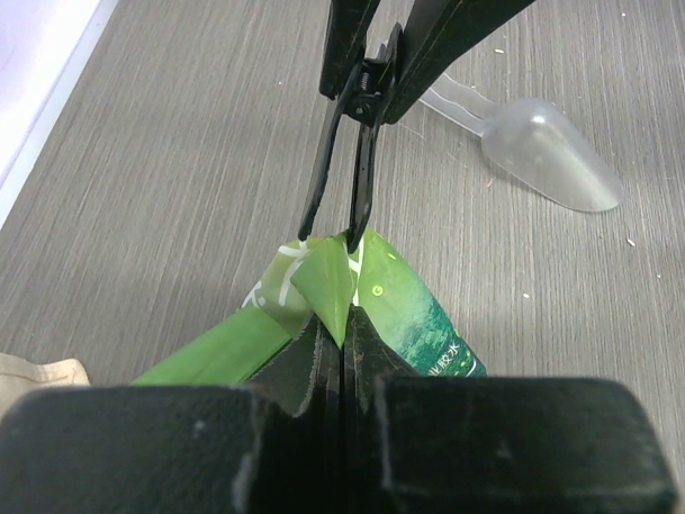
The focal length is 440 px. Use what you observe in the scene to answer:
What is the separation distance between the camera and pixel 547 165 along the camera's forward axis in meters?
0.335

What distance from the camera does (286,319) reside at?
152mm

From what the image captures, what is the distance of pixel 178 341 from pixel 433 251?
196 mm

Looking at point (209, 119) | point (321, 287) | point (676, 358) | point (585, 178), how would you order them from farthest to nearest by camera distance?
point (209, 119)
point (585, 178)
point (676, 358)
point (321, 287)

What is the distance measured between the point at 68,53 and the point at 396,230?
0.371 metres

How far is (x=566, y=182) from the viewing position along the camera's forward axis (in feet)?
1.102

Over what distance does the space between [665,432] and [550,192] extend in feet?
0.592

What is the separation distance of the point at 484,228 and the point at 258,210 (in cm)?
17.6

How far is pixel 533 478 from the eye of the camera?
30mm

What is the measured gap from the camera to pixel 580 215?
336mm

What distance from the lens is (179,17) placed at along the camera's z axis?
17.49 inches

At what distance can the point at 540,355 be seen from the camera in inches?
11.64

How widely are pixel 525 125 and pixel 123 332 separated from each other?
33.4 cm

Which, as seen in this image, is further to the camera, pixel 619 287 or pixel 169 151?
pixel 169 151

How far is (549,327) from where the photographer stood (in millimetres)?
303

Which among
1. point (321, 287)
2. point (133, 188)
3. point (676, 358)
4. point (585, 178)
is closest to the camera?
point (321, 287)

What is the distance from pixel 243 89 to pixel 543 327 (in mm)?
321

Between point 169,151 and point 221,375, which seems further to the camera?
point 169,151

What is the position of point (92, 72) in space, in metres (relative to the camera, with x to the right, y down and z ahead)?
(-0.236, -0.175, 0.420)

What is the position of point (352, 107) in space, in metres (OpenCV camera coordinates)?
(0.003, -0.047, 0.139)

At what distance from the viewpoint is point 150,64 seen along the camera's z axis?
420 mm

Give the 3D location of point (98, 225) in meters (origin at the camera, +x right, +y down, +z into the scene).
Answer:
(-0.194, -0.025, 0.353)
